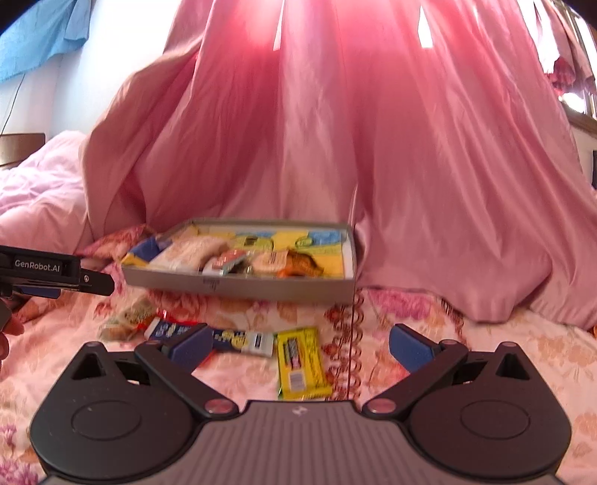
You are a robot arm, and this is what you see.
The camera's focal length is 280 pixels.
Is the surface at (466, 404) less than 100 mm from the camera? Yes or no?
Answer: yes
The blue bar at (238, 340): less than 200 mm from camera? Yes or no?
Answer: no
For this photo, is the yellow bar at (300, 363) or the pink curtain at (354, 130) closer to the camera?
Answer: the yellow bar
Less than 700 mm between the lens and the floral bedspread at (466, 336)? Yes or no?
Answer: yes
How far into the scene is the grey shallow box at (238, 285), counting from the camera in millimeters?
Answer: 332 mm
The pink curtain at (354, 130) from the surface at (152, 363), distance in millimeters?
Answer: 568 mm
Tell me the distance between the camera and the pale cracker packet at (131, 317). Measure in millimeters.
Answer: 341 mm
